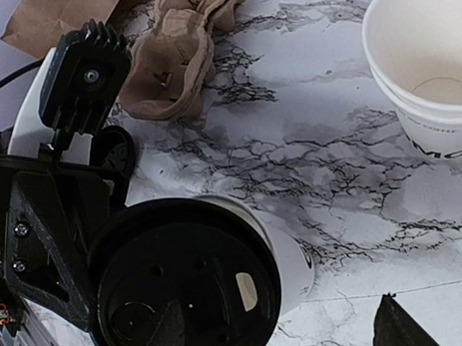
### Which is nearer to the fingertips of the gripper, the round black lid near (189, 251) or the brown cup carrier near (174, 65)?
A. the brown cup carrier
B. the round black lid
B

